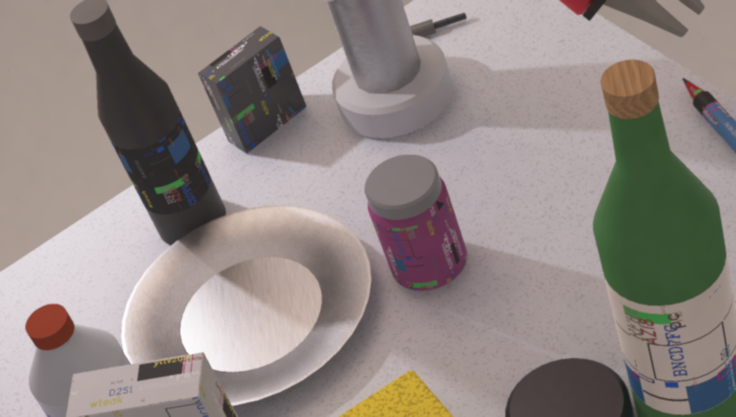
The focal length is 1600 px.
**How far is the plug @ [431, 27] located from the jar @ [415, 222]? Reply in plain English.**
From the plug @ [431, 27] to the jar @ [415, 222] it is 0.3 metres.

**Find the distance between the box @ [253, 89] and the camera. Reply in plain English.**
The box @ [253, 89] sits 1.4 metres from the camera.

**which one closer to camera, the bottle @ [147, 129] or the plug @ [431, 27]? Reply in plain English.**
From the camera's viewpoint, the closer of the bottle @ [147, 129] and the plug @ [431, 27] is the bottle.

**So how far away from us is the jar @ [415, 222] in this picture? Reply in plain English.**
In this image, the depth of the jar @ [415, 222] is roughly 1.2 metres.

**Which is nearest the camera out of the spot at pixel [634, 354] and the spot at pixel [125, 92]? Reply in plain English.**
Of the spot at pixel [634, 354] and the spot at pixel [125, 92], the shallower in depth is the spot at pixel [634, 354].

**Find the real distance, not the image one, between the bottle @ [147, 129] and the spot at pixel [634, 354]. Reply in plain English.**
A straight line from the bottle @ [147, 129] to the spot at pixel [634, 354] would be 0.4 metres long.

